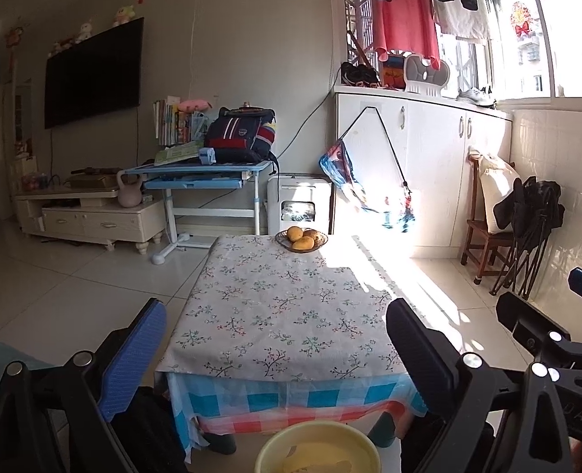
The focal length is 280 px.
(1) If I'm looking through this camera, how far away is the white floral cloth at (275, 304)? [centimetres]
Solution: approx. 52.9 centimetres
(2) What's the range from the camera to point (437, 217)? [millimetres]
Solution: approx. 1518 millimetres
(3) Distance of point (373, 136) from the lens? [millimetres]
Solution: approx. 1382 millimetres
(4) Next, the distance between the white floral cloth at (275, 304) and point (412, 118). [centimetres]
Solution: approx. 130.8 centimetres
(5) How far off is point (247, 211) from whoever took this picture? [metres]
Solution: approx. 1.623 metres
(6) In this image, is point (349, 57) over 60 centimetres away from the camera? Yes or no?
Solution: yes
